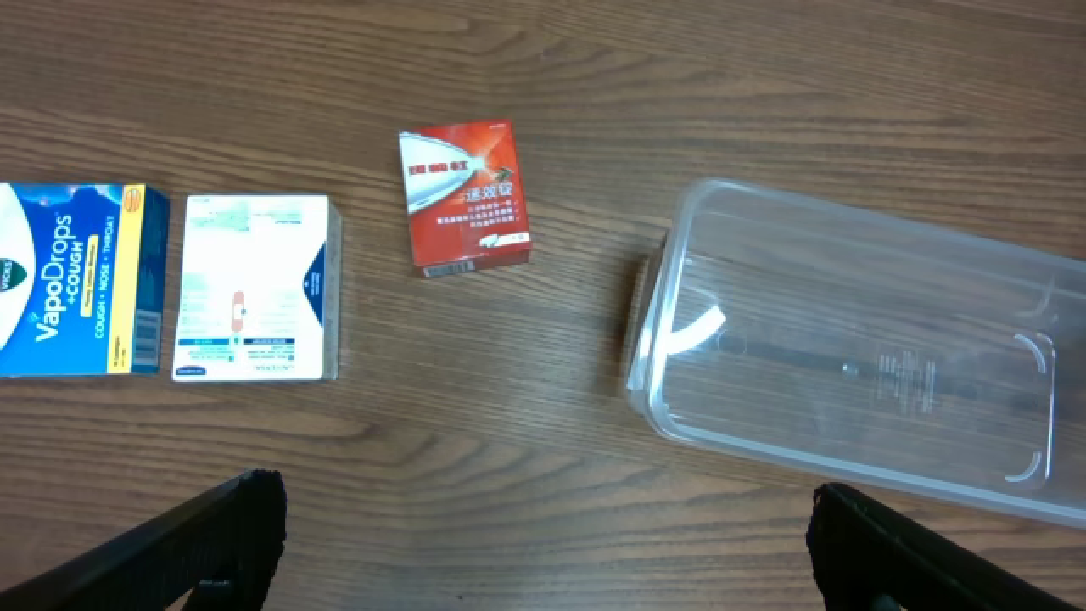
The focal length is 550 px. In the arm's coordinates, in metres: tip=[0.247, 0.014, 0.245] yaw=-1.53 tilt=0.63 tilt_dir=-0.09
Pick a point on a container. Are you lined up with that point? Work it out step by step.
Container: pixel (857, 341)
Spot straight below the gripper: (505, 427)
Error right in the picture ≈ 0.238 m
Error up in the picture ≈ 0.057 m
Picture right, in the arm's axes = (cos(yaw), sin(yaw)) = (cos(-1.53), sin(-1.53)) = (0.041, -0.999)
Picture up, in the arm's axes = (-sin(yaw), cos(yaw)) = (0.999, 0.041)
Move = error right × picture right + error up × picture up = 0.238 × (0.041, -0.999) + 0.057 × (0.999, 0.041) = (0.067, -0.235) m
New position = tip + move = (0.247, 0.014) + (0.067, -0.235) = (0.314, -0.221) m
Length of the move = √(0.067² + (-0.235)²) = 0.244 m
Lined up (within 0.02 m)? 0.244 ≥ 0.02, so no
